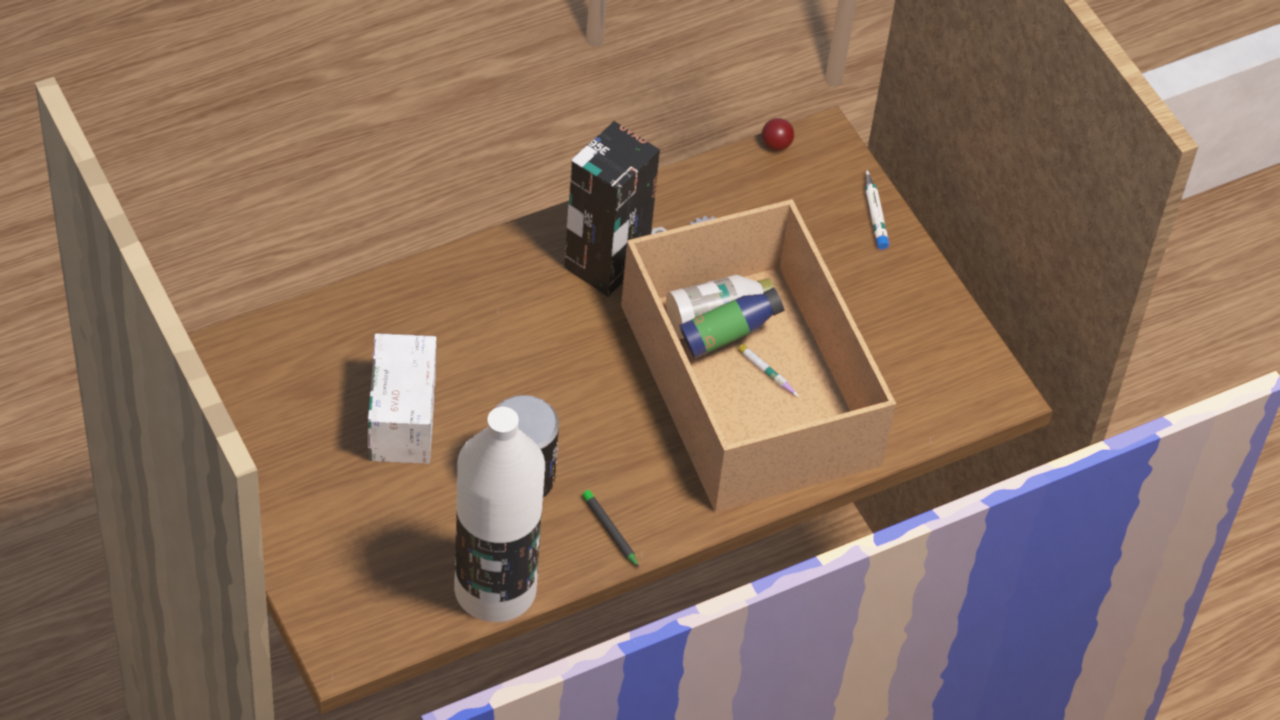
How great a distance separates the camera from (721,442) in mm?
3250

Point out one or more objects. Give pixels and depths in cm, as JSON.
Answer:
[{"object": "bottle", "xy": [730, 321], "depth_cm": 340.7}, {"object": "ball", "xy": [778, 134], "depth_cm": 362.6}]

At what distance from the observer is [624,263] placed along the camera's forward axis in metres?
3.491

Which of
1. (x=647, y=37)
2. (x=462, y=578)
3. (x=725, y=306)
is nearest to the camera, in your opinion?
(x=462, y=578)

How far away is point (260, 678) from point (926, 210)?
1118 mm

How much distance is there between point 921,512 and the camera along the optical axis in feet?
13.355

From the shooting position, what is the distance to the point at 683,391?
334.1cm

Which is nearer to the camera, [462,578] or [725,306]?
[462,578]

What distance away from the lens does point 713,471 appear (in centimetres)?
330.6

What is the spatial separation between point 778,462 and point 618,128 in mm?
421

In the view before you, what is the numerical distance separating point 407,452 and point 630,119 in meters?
1.446

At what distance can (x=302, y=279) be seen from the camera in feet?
14.629

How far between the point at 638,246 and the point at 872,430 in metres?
0.339

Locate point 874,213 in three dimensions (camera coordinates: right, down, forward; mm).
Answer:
(277, -173, 3591)

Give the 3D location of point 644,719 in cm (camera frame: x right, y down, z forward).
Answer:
(0.4, 33.9, 287.4)

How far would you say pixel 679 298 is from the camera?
11.288 ft

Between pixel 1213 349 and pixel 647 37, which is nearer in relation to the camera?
pixel 1213 349

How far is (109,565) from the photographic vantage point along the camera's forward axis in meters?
3.704
